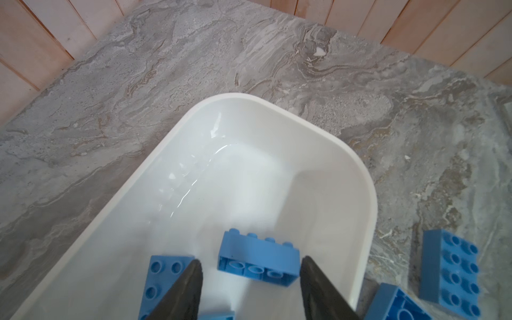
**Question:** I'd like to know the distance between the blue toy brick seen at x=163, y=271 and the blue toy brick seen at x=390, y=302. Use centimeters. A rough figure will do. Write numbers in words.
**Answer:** Nineteen centimetres.

